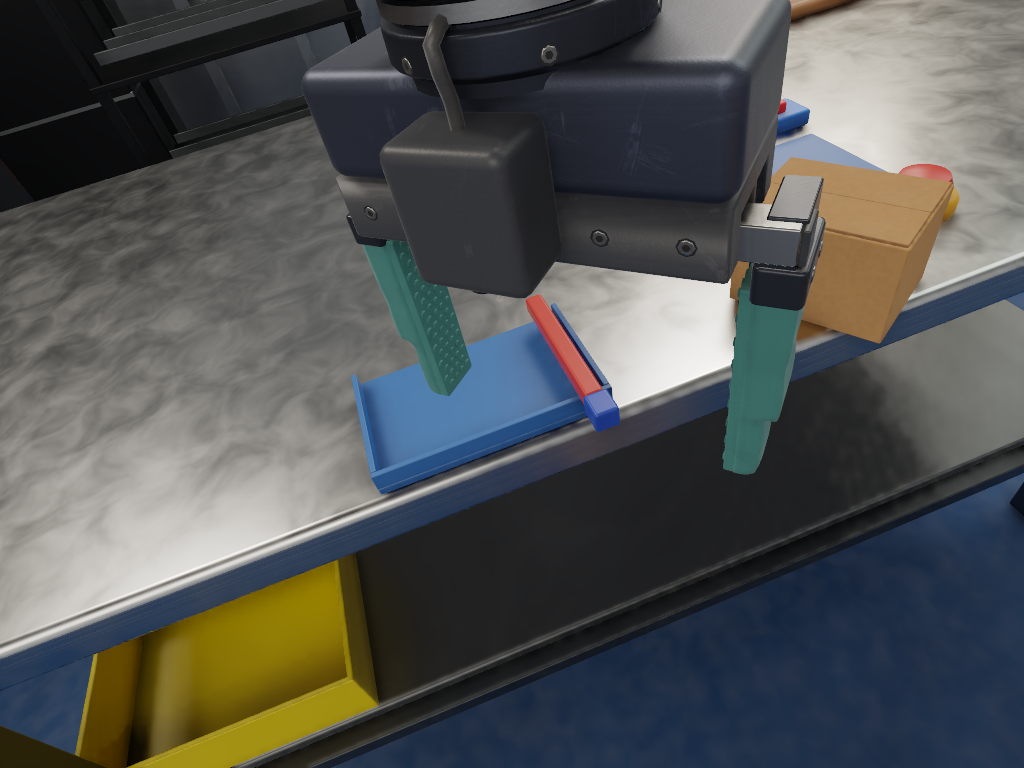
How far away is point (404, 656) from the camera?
87.5 cm

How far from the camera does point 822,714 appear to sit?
1.048 meters

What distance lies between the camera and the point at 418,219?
0.137 m

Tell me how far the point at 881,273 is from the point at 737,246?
39.1 cm

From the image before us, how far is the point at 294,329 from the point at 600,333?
13.09 inches

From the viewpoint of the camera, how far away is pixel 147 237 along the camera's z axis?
894mm

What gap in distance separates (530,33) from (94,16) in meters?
2.541

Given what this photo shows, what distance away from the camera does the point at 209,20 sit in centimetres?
171.8

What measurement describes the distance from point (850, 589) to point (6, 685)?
1.284m

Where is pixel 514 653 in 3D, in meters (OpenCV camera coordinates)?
(0.004, 0.379, 0.852)

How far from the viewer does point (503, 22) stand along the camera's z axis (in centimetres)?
11.5

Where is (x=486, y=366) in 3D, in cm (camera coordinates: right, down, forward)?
(-2.3, -1.6, 54.8)

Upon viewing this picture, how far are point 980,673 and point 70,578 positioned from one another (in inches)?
52.59

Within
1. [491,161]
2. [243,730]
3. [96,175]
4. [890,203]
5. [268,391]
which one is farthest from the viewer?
[96,175]

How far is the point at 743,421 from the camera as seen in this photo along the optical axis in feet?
0.599

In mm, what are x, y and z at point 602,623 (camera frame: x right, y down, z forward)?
(131, 346, 876)

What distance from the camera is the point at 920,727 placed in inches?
39.77

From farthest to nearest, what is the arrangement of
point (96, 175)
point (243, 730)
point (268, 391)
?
point (96, 175)
point (243, 730)
point (268, 391)

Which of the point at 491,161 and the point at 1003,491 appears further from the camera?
the point at 1003,491

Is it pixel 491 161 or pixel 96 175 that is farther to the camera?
pixel 96 175

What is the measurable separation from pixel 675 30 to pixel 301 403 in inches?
20.16

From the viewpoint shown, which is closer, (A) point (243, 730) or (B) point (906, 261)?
(B) point (906, 261)

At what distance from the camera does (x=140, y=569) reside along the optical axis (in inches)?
18.49
